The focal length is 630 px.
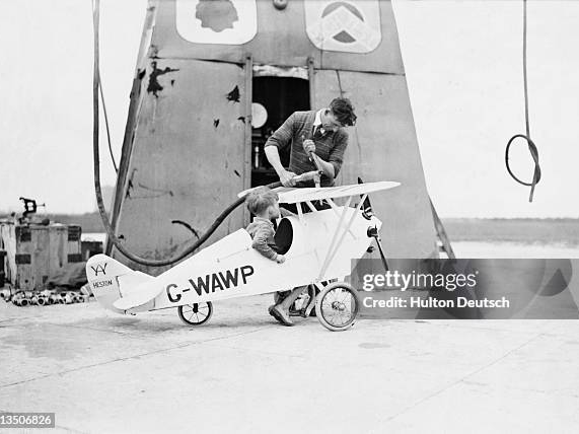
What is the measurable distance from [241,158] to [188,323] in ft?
6.60

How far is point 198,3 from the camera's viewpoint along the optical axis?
19.4ft

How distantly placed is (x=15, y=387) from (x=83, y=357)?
0.60m

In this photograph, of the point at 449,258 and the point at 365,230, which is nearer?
the point at 365,230

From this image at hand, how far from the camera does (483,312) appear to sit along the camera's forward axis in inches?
189

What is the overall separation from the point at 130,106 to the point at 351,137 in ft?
7.08

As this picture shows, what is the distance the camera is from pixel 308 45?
609 centimetres

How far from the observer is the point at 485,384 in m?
2.75

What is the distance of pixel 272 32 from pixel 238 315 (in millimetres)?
2845

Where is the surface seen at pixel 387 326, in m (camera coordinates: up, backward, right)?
(-0.75, -4.28, 0.67)

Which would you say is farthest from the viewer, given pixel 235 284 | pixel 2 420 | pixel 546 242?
pixel 546 242

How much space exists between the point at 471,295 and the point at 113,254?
323 centimetres

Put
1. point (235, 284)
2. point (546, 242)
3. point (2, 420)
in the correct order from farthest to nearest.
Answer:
point (546, 242) → point (235, 284) → point (2, 420)

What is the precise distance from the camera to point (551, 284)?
19.0 feet

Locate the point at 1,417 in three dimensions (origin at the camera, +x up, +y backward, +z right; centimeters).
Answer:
(-69, -217, -100)

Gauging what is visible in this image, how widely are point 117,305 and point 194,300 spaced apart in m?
0.47

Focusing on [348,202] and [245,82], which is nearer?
[348,202]

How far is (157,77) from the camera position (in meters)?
5.73

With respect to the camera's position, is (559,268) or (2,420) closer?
(2,420)

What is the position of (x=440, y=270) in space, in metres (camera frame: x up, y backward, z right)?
(-0.49, -5.71, 1.38)

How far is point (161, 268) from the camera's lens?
5643 millimetres

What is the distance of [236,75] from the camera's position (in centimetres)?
590

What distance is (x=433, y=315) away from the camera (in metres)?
4.67
